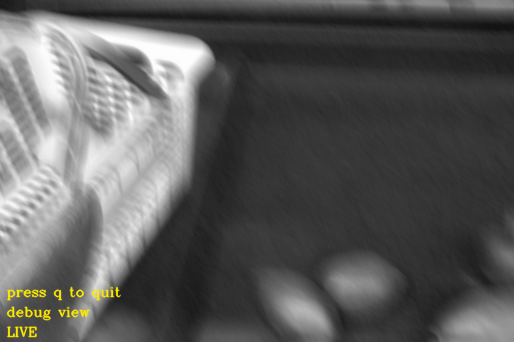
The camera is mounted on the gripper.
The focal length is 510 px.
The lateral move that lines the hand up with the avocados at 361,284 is 89 mm to the right.
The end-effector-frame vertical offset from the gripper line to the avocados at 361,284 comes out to 348 mm down.
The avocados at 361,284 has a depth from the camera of 506 mm.
